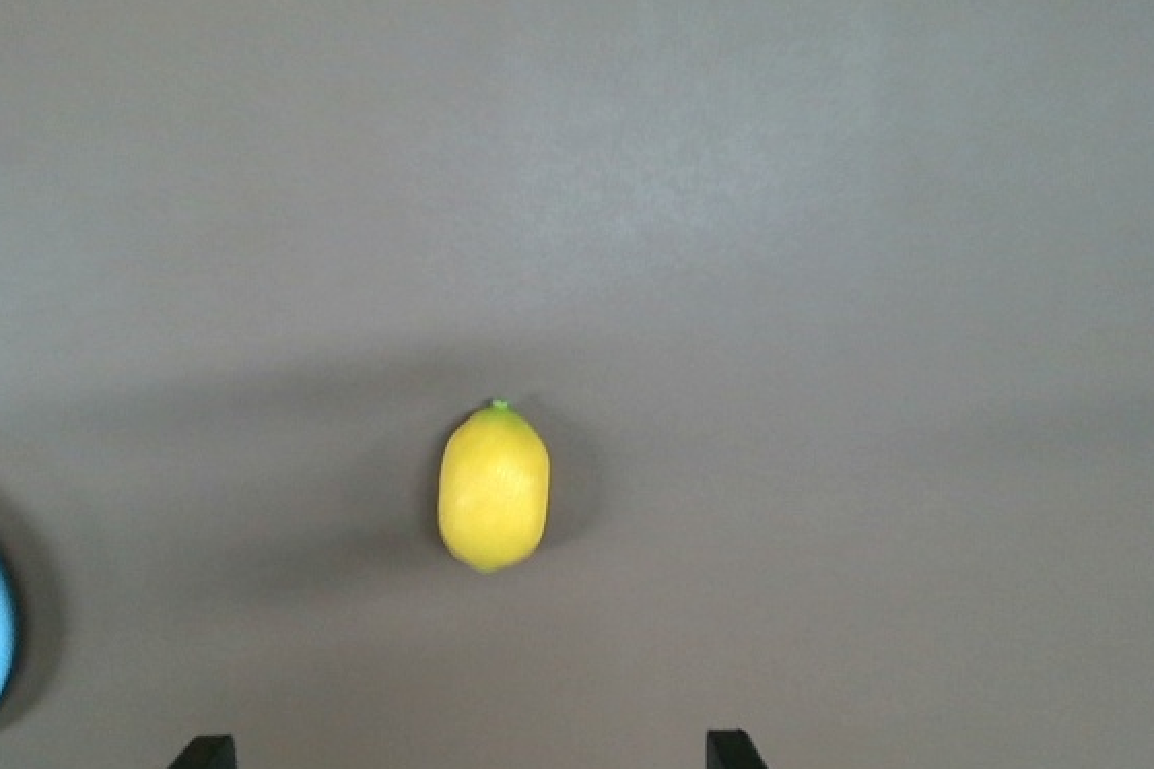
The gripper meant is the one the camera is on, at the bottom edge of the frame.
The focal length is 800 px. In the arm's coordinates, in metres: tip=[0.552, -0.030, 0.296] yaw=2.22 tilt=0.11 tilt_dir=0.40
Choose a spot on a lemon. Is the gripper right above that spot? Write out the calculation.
Lemon: pixel (495, 458)
Going straight down, the gripper lands at: (513, 457)
Error right in the picture ~ -0.009 m
Error up in the picture ~ -0.001 m
Picture right, in the arm's axes = (cos(yaw), sin(yaw)) = (cos(2.22), sin(2.22)) = (-0.605, 0.797)
Picture up, in the arm's axes = (-sin(yaw), cos(yaw)) = (-0.797, -0.605)
Move = error right * picture right + error up * picture up = -0.009 * (-0.605, 0.797) + (-0.001) * (-0.797, -0.605) = (0.006, -0.007) m
Goal = tip + move = (0.552, -0.030) + (0.006, -0.007) = (0.558, -0.037) m
Length of the move = sqrt(0.006**2 + (-0.007)**2) = 0.009 m
Lined up (within 0.02 m)? 0.009 < 0.02, so yes
